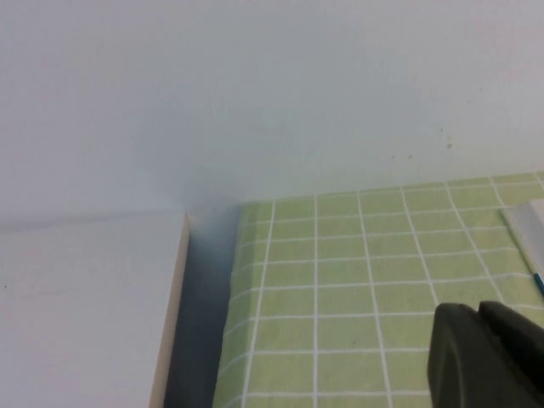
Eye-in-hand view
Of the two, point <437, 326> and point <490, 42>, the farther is point <490, 42>.
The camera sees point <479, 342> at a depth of 9cm.
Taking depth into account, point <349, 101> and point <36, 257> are 40cm apart.
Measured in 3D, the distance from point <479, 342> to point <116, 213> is 61cm.
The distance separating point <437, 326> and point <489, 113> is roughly 54cm.
